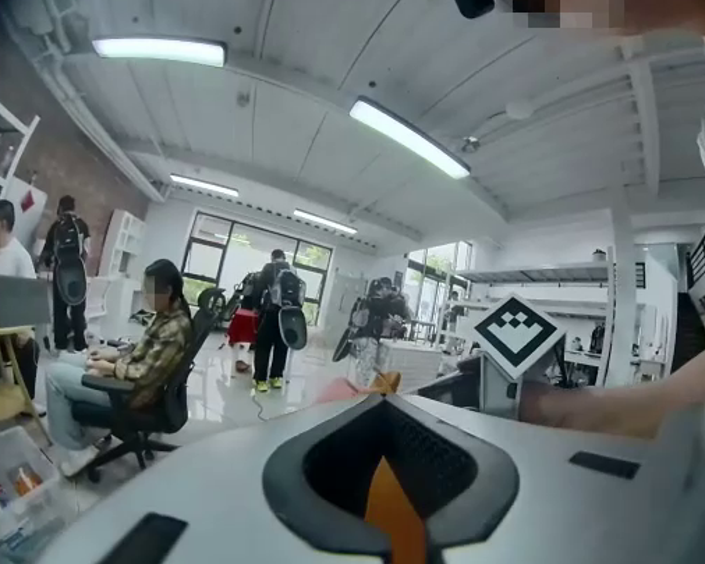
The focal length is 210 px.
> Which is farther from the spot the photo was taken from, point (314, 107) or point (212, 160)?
Point (212, 160).
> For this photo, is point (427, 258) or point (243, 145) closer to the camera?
Point (243, 145).
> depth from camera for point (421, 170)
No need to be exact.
2.4 metres.
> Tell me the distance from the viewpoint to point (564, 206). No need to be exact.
1.8 metres.
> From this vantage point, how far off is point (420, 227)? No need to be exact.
4.0 metres.
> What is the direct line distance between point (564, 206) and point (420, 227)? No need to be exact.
2.6 metres.
